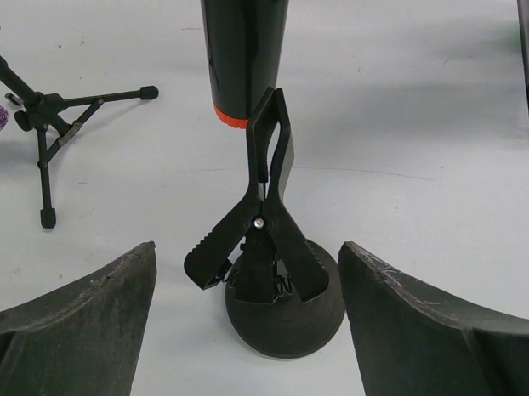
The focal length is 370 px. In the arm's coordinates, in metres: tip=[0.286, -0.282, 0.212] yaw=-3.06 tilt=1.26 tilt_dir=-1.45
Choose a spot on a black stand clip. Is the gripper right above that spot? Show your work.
Black stand clip: at (287, 323)
Spot straight below the gripper: (247, 251)
Error right in the picture ≈ 0.005 m
Error up in the picture ≈ -0.015 m
Picture right, in the arm's axes = (cos(yaw), sin(yaw)) = (cos(-3.06), sin(-3.06)) = (-0.997, -0.082)
Picture up, in the arm's axes = (-sin(yaw), cos(yaw)) = (0.082, -0.997)
Move = error right * picture right + error up * picture up = 0.005 * (-0.997, -0.082) + (-0.015) * (0.082, -0.997) = (-0.006, 0.015) m
Goal = tip + move = (0.286, -0.282) + (-0.006, 0.015) = (0.280, -0.267) m
Length of the move = sqrt((-0.006)^2 + 0.015^2) = 0.016 m
Lined up (within 0.02 m)? 0.016 < 0.02, so yes
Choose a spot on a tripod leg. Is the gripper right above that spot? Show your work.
Tripod leg: at (48, 212)
Spot straight below the gripper: (247, 251)
Error right in the picture ≈ -0.243 m
Error up in the picture ≈ 0.100 m
Picture right, in the arm's axes = (cos(yaw), sin(yaw)) = (cos(-3.06), sin(-3.06)) = (-0.997, -0.082)
Picture up, in the arm's axes = (-sin(yaw), cos(yaw)) = (0.082, -0.997)
Move = error right * picture right + error up * picture up = -0.243 * (-0.997, -0.082) + 0.100 * (0.082, -0.997) = (0.250, -0.080) m
Goal = tip + move = (0.286, -0.282) + (0.250, -0.080) = (0.536, -0.362) m
Length of the move = sqrt(0.250^2 + (-0.080)^2) = 0.262 m
Lined up (within 0.02 m)? 0.262 >= 0.02, so no
